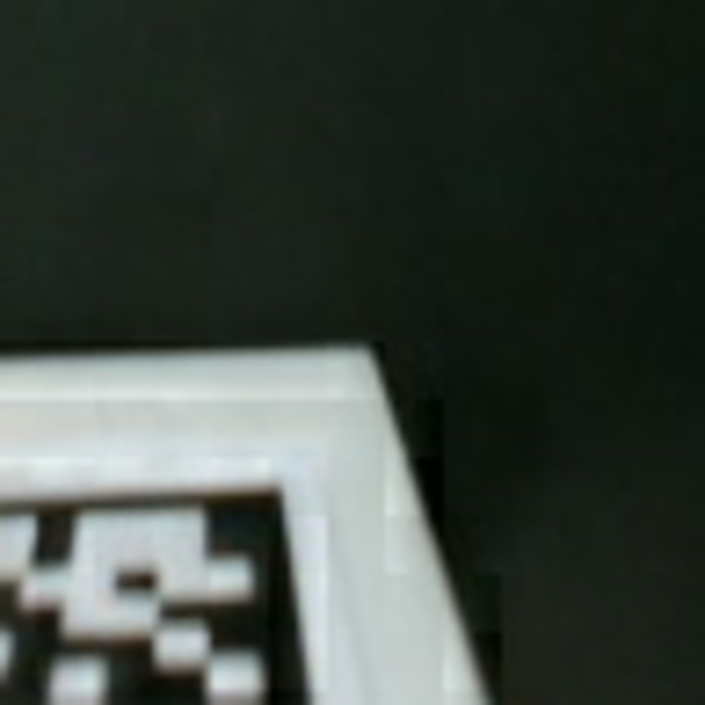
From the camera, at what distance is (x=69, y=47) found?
0.09 meters

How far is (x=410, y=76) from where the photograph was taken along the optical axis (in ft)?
0.29

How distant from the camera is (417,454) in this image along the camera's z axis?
0.09 m

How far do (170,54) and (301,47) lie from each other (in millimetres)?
10

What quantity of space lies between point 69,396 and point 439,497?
0.03 metres

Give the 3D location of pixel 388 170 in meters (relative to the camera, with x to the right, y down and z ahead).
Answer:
(0.003, -0.008, 0.091)

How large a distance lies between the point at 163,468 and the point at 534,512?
3.4 centimetres

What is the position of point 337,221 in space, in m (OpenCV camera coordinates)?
(-0.001, -0.006, 0.091)

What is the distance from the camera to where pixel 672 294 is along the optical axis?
0.10 m

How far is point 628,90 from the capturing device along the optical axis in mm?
92

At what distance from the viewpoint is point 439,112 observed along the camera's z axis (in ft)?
0.30

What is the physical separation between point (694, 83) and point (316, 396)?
3.3 centimetres

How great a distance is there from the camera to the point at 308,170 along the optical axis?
90mm

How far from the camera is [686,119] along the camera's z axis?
3.65 inches

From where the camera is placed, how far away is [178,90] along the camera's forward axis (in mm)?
88

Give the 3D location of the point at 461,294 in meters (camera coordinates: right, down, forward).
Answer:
(0.009, -0.003, 0.093)
